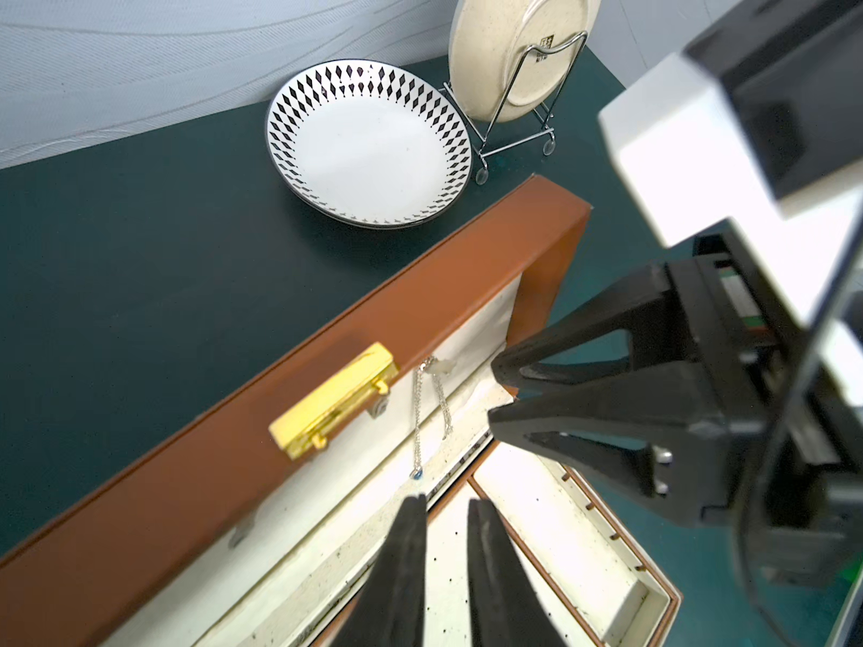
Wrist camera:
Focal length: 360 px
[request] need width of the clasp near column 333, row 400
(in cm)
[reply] 1.1 centimetres
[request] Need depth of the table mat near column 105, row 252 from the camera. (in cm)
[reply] 30.4 centimetres
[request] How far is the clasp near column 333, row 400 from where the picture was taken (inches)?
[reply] 3.6 inches
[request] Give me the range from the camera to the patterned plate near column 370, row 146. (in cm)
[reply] 40.3 centimetres
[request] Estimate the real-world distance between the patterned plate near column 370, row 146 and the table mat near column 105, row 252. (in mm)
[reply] 257 millimetres
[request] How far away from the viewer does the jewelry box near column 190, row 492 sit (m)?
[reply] 0.084 metres
